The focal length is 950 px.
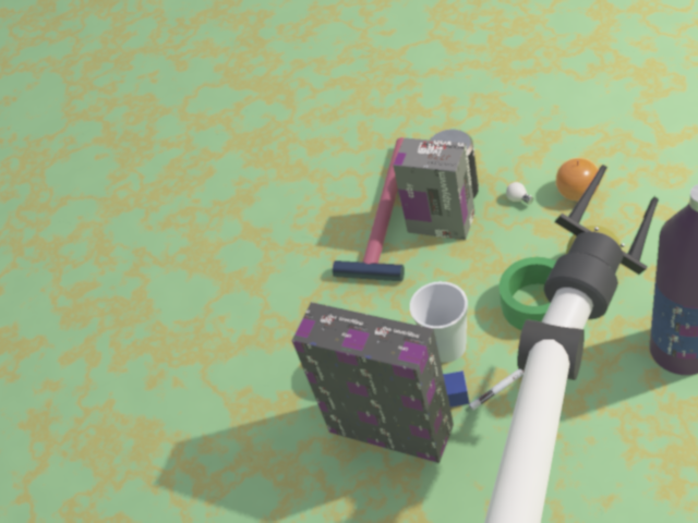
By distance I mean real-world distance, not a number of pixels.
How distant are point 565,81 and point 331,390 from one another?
78.7 cm

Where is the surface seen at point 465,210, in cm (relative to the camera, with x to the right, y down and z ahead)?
(17.9, -7.8, 147.5)

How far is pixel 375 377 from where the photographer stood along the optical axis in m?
1.150

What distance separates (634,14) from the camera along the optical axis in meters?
1.771

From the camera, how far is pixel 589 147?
1.583m

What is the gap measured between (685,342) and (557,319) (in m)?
0.299

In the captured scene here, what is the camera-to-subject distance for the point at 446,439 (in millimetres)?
1283

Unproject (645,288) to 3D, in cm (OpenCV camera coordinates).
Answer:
(42.6, 3.8, 138.8)

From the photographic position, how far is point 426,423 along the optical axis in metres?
1.193

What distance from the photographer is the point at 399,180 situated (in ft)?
4.736

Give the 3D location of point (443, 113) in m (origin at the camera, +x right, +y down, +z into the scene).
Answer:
(0.168, -0.263, 1.701)

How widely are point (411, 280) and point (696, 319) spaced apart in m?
0.439

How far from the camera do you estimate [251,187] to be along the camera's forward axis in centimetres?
167.6

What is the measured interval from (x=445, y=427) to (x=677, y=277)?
352 mm

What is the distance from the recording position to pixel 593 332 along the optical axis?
135.7 centimetres

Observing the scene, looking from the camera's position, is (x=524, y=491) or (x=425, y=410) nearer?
(x=524, y=491)

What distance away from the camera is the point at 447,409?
1.259 meters

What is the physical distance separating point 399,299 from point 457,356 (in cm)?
14.5

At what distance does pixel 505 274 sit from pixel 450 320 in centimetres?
10.5
